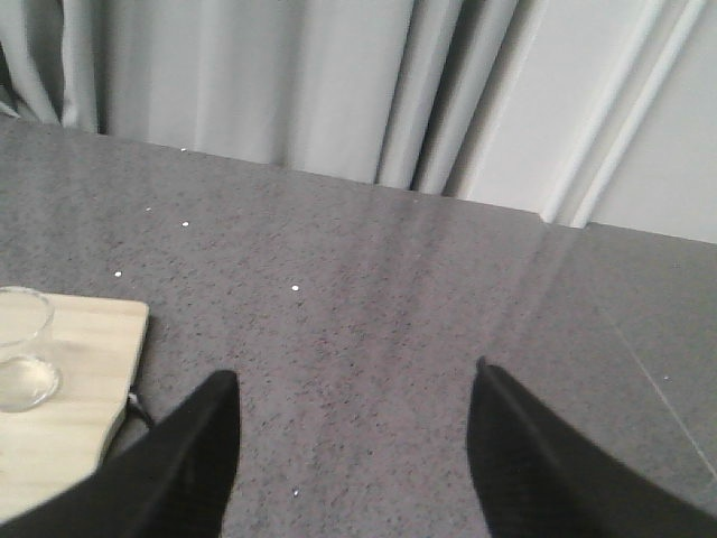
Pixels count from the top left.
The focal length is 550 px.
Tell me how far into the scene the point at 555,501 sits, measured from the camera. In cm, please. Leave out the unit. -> 7.3
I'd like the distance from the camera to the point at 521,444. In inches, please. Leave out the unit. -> 3.4
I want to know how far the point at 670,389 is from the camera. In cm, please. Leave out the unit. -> 52.7
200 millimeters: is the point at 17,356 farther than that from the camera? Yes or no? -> Yes.
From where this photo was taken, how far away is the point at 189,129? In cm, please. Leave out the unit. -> 68.1
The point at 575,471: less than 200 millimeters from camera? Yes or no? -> Yes.
